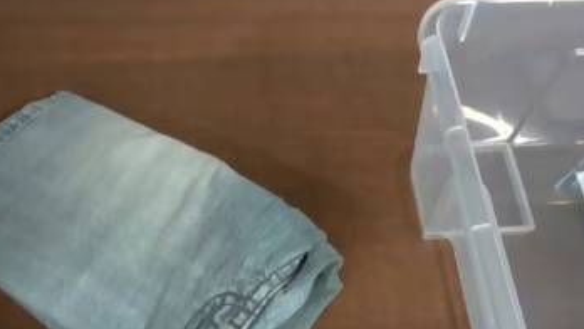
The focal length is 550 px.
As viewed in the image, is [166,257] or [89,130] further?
[89,130]

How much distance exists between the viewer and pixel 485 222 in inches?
9.13

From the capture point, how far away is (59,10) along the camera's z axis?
502 millimetres

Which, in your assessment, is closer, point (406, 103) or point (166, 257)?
point (166, 257)

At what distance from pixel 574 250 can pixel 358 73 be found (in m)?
0.211

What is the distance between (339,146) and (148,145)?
142 millimetres

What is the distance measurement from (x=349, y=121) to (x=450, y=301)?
0.156 meters

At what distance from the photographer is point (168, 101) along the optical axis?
0.445m

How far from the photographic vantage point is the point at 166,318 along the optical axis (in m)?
0.307

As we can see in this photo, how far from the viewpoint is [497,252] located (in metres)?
0.225

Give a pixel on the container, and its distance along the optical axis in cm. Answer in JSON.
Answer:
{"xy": [477, 239], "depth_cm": 23.1}

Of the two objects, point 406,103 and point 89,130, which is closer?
point 89,130

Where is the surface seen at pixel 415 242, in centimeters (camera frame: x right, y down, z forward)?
(8.5, 5.4, 37.7)

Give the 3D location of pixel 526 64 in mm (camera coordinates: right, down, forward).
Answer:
(143, -61, 337)

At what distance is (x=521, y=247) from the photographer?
1.217ft

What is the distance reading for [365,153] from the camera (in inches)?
16.37

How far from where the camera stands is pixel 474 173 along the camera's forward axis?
0.809ft

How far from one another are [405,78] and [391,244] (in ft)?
0.495
